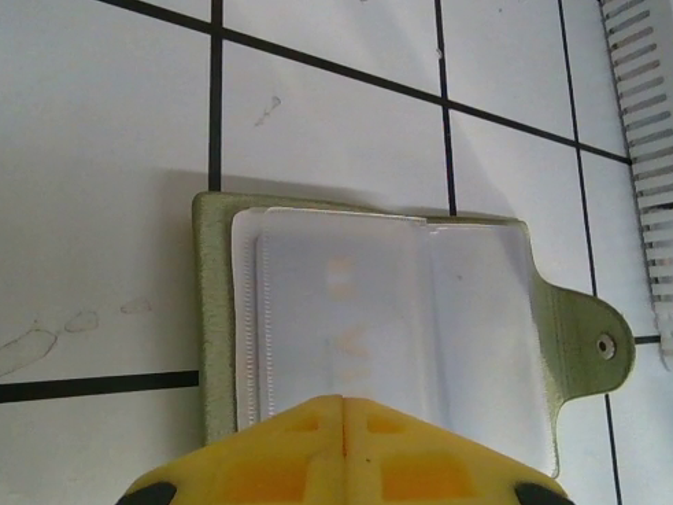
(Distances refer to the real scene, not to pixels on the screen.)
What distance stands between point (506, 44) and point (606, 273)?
4.91 inches

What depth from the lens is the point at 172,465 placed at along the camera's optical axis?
0.228 feet

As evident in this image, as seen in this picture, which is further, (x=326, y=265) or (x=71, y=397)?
(x=326, y=265)

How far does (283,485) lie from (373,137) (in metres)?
0.139

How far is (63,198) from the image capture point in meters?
0.128

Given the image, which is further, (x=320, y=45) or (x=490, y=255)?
(x=490, y=255)

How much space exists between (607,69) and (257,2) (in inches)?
9.14

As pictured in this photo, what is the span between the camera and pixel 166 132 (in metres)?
0.145

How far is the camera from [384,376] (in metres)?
0.161

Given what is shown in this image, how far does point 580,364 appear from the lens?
0.733 feet

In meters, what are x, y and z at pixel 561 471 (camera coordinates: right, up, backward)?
(0.094, -0.091, -0.231)

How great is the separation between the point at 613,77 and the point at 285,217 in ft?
0.852

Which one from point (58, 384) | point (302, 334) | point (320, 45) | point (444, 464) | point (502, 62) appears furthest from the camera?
point (502, 62)

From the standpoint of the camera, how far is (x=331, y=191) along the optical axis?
0.177 meters

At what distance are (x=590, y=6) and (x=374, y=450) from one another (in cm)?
32.3

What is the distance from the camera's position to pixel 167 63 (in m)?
0.148

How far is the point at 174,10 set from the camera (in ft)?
0.495

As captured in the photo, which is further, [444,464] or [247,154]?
[247,154]

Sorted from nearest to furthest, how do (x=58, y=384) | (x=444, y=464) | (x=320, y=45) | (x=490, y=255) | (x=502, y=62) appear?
(x=444, y=464) → (x=58, y=384) → (x=320, y=45) → (x=490, y=255) → (x=502, y=62)

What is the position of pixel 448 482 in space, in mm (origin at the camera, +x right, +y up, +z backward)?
(15, -30, -72)

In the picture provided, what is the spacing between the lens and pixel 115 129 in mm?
137

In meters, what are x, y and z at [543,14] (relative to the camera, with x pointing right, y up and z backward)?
(0.107, 0.123, -0.275)

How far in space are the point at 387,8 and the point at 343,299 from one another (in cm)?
11.9
